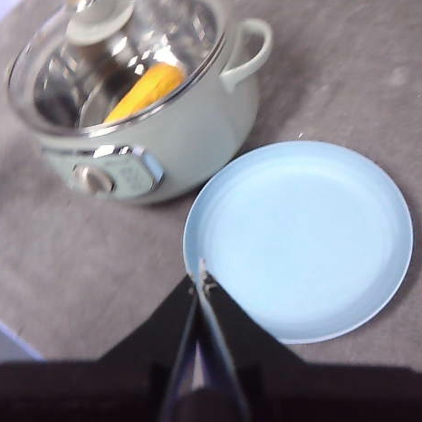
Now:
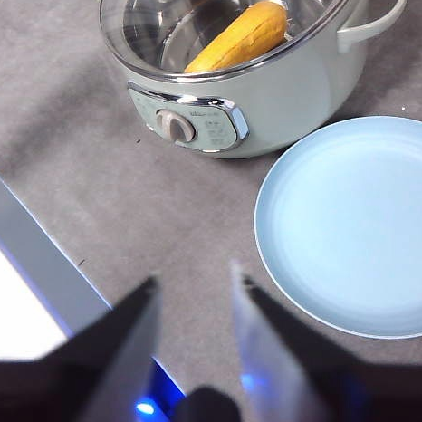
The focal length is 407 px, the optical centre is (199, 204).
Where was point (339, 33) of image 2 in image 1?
[221, 76]
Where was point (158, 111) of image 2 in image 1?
[74, 168]
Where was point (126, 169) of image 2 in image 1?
[58, 232]
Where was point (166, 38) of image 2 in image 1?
[81, 107]
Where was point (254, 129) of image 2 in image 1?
[169, 170]
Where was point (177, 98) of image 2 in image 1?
[91, 153]
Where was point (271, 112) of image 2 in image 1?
[180, 152]
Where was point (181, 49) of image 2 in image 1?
[96, 113]
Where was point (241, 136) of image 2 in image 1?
[157, 178]
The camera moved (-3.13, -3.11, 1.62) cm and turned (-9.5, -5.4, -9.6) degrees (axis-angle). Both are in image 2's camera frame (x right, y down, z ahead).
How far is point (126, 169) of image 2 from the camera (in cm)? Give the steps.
Same point in image 1: (58, 232)
Lens distortion: small
Corrected for the turn = (58, 232) rotated by (9.5, 5.4, 9.6) degrees = (102, 144)
Parallax in y = 144 - 169 = -25 px
Pixels from centre = 144 - 204 = -60 px
Depth = (focal length * move down - pixels from centre * move ahead) / parallax = (407 * (-3.11) - (-60) * 1.62) / (-25) = (-1265.77 - (-97.2)) / (-25) = -1168.57 / (-25) = 46.7 cm
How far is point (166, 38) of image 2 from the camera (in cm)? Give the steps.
Same point in image 1: (81, 107)
Lens distortion: small
Corrected for the turn = (81, 107) rotated by (9.5, 5.4, 9.6) degrees = (140, 19)
Parallax in x = 140 - 166 = -26 px
Pixels from centre = 140 - 199 = -59 px
Depth = (focal length * move right - pixels from centre * move ahead) / parallax = (407 * (-3.13) - (-59) * 1.62) / (-26) = (-1273.91 - (-95.58)) / (-26) = -1178.33 / (-26) = 45.3 cm
